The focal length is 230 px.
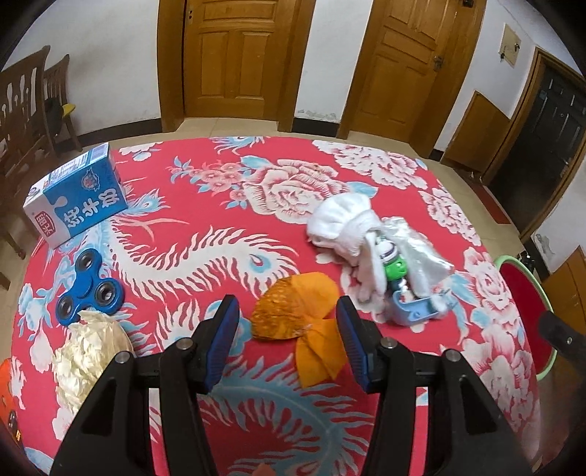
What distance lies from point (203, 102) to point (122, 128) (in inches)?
27.67

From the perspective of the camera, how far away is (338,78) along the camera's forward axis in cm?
121.4

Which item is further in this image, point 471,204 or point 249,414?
point 471,204

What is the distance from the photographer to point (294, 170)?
0.823ft

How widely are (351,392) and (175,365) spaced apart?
10.8 centimetres

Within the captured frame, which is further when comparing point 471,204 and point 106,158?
point 471,204

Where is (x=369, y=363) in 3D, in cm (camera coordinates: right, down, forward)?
(2.8, 4.3, 6.9)

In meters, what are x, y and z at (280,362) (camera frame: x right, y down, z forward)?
(-0.006, 0.074, 0.124)

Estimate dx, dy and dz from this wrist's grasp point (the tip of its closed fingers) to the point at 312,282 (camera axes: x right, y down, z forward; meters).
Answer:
(0.014, -0.011, 0.004)

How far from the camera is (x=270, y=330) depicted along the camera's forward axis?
0.395 ft

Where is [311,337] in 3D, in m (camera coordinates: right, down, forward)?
(0.013, 0.055, 0.123)

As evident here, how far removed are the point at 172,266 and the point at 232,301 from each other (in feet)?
0.241

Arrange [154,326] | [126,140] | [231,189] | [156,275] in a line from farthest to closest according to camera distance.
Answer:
[126,140] > [231,189] > [156,275] > [154,326]

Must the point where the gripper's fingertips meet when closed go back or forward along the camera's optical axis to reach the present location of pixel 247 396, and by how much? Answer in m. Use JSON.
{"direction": "back", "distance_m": 0.023}

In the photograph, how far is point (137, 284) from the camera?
13.8 centimetres

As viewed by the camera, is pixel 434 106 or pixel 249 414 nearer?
pixel 249 414

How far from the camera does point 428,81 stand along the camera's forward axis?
1342 millimetres

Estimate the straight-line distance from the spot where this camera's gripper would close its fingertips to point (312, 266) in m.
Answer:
0.048

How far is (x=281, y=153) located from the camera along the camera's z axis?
0.273 metres

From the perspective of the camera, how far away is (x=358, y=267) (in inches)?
6.92

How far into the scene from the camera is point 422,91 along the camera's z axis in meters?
1.440

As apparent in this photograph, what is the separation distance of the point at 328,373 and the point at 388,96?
6.840ft

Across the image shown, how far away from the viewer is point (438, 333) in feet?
0.477

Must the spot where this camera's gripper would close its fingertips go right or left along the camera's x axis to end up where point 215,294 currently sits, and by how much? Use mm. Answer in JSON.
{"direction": "left", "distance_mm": 51}

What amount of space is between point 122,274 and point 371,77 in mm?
1972

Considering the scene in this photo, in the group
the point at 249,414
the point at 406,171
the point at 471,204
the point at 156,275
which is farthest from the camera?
the point at 471,204

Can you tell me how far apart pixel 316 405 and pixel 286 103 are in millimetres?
1643
